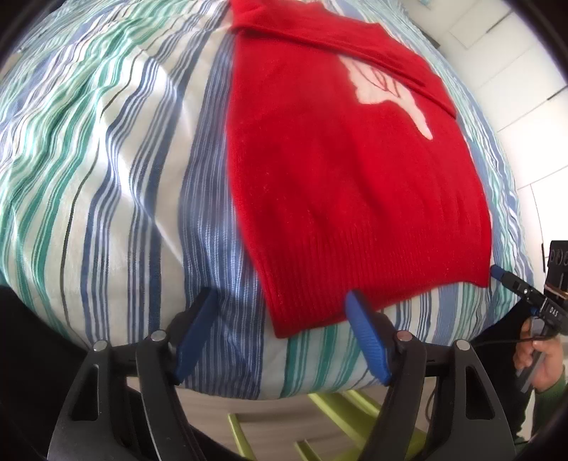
> What's the z-distance of the red sweater at (337, 177) from the camera? In cm, please. Leave out the unit.
13.6
> At which pixel can you see the striped bedcover, and how far away, in cm?
(107, 160), 9.6 cm
